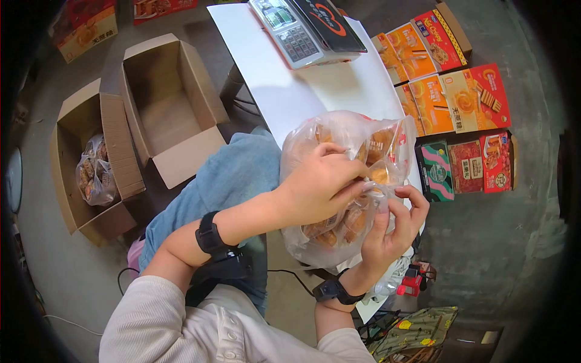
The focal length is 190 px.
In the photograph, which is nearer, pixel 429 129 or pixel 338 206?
pixel 338 206

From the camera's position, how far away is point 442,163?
1.035 metres

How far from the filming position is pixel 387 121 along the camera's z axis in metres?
0.297

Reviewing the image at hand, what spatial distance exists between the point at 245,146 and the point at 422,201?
0.271 meters

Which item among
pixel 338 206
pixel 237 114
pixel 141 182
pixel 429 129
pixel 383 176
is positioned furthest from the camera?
pixel 429 129

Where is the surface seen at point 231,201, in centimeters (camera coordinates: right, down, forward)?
(-9.1, 3.9, 28.5)

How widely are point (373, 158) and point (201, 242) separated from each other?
32.0 centimetres

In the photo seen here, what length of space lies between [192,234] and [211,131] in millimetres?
436

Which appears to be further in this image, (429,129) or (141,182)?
(429,129)

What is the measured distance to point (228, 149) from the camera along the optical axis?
293mm

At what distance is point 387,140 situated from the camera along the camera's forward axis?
1.027 feet

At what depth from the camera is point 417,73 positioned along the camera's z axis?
0.919 meters

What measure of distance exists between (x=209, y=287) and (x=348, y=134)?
366mm

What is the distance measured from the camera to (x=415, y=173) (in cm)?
102.7

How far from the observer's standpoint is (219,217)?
0.735ft

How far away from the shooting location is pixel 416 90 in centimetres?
93.9

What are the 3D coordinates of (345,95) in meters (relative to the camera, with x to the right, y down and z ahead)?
(0.201, -0.294, 0.599)

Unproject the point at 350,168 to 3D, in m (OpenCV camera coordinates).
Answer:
(0.064, -0.009, 0.188)

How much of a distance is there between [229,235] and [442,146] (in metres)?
1.429

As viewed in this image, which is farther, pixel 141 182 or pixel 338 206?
pixel 141 182

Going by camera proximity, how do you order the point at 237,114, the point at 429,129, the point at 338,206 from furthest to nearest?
the point at 429,129
the point at 237,114
the point at 338,206

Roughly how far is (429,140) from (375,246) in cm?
128.2

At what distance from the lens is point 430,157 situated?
108.2 centimetres
